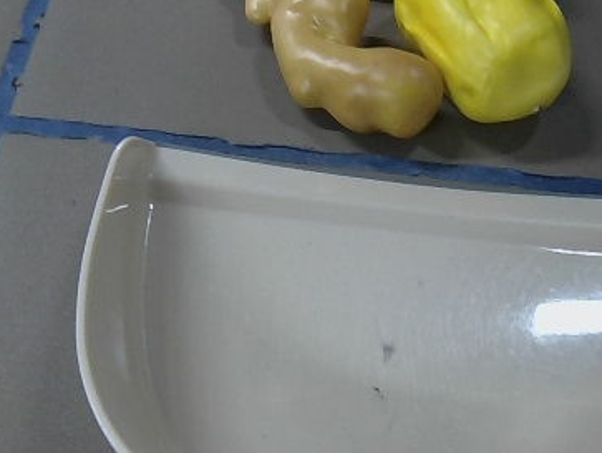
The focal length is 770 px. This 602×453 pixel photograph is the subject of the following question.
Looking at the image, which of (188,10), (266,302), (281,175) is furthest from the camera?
(188,10)

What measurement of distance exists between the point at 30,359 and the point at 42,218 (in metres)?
0.06

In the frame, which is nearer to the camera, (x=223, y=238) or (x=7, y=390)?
(x=7, y=390)

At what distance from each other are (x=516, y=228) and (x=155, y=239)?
149 mm

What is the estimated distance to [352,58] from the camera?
333 millimetres

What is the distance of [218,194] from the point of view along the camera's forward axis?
1.074 feet

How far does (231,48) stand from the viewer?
37.2 cm

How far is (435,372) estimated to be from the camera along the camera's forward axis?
0.940 feet

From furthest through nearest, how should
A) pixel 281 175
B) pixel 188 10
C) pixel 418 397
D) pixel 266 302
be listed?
pixel 188 10 > pixel 281 175 > pixel 266 302 > pixel 418 397

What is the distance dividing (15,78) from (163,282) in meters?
0.12

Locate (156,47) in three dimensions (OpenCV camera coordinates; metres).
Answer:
(-0.066, -0.082, 0.372)

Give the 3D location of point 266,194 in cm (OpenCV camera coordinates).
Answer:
(-1.4, -1.3, 32.7)

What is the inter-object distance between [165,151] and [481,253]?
0.462ft

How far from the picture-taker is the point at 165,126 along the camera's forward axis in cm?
34.8

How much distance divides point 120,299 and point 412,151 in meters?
0.14

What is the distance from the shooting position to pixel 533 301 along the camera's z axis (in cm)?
30.2

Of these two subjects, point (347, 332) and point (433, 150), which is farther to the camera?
point (433, 150)

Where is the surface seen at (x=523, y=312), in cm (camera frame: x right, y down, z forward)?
(8.8, 3.4, 30.0)

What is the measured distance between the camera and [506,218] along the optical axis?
321mm

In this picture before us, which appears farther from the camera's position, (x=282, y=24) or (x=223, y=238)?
(x=282, y=24)

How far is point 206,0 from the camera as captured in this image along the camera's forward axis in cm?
38.8

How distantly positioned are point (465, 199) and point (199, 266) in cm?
11.4

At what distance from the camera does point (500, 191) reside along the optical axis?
33.4cm
